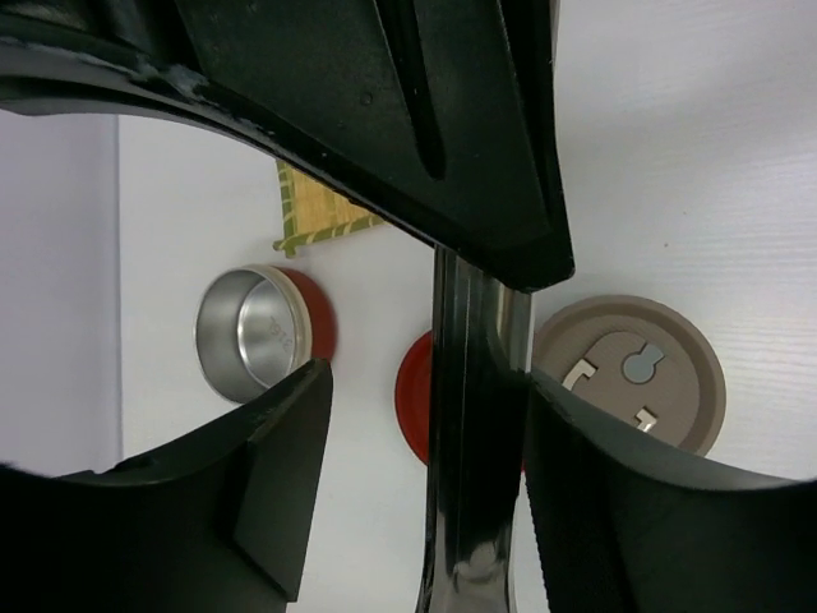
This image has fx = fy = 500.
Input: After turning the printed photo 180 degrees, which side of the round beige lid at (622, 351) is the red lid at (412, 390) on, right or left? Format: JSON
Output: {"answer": "right"}
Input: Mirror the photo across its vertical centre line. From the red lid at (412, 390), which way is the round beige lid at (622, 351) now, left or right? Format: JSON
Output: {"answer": "left"}
